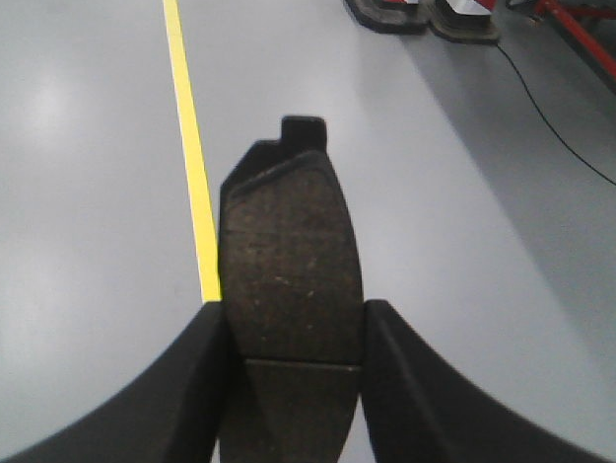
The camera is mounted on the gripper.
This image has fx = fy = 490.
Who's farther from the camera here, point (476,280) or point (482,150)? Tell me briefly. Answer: I think point (482,150).
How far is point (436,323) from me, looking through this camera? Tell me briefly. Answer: About 1.35 m.
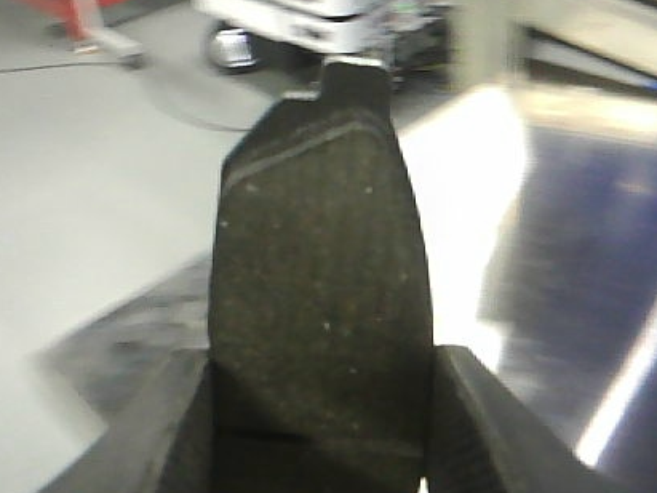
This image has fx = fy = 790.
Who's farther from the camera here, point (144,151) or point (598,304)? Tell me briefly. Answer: I think point (144,151).
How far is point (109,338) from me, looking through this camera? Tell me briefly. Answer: About 0.49 m.
